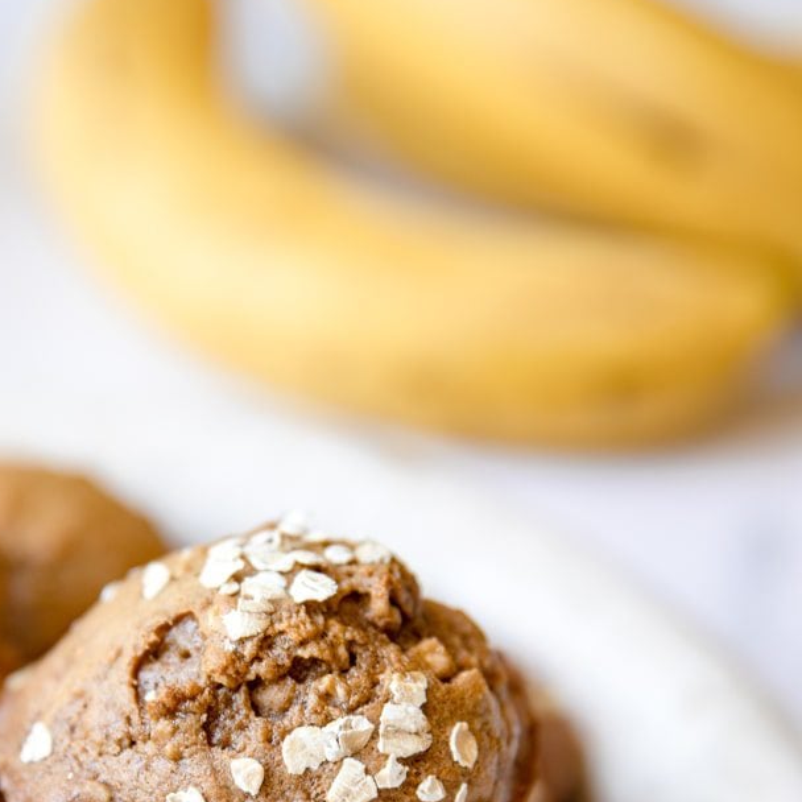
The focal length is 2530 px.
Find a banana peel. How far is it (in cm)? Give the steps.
Position in the image: (364, 253)
Endpoints: (34, 108), (724, 406)
Size in pixels = sqrt((724 - 34)^2 + (406 - 108)^2) = 752 px
True size ≈ 13.3 cm
Distance = focal length * true size / size in pixels = 2530 * 13.3 / 752 = 44.7 cm
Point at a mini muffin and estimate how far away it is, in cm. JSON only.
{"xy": [269, 771], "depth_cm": 26.3}
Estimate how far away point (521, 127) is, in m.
0.470
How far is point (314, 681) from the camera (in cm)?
26.7
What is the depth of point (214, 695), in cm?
26.6
